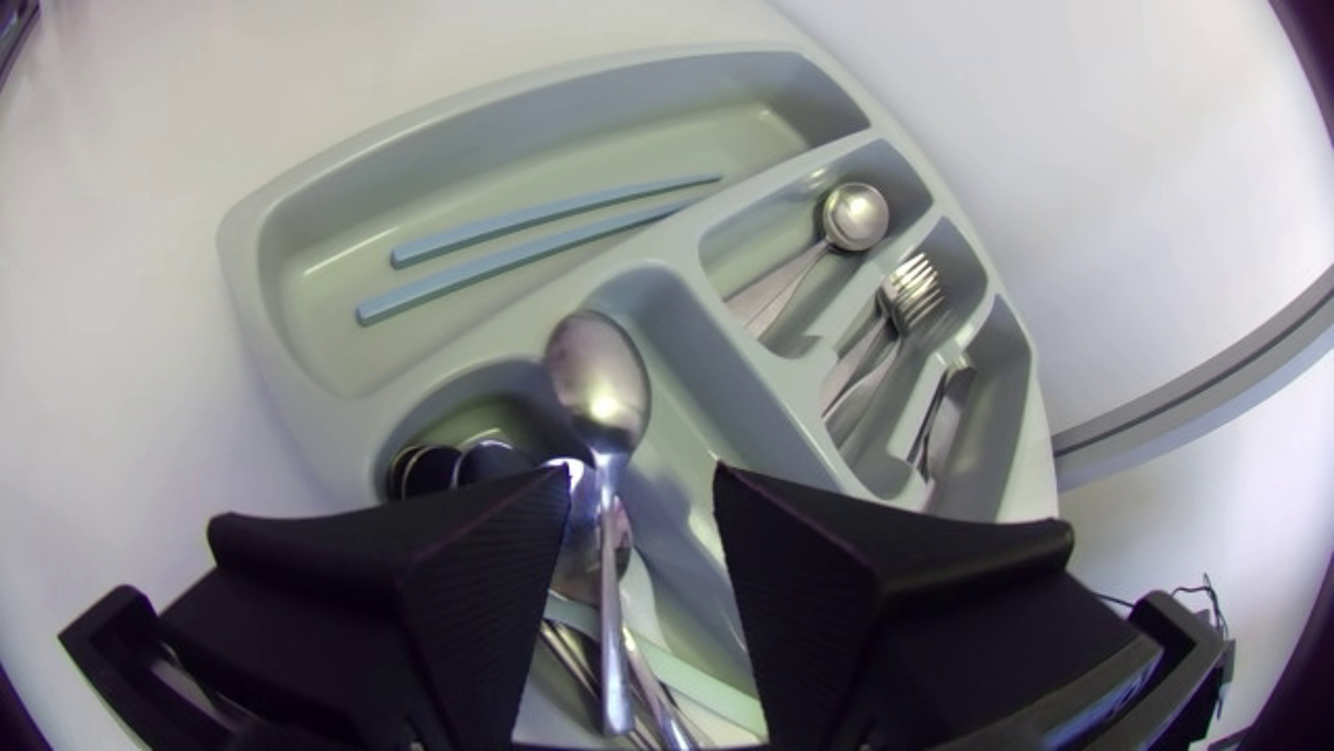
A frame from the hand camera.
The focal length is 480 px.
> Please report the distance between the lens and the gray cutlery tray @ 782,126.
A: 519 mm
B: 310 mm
B
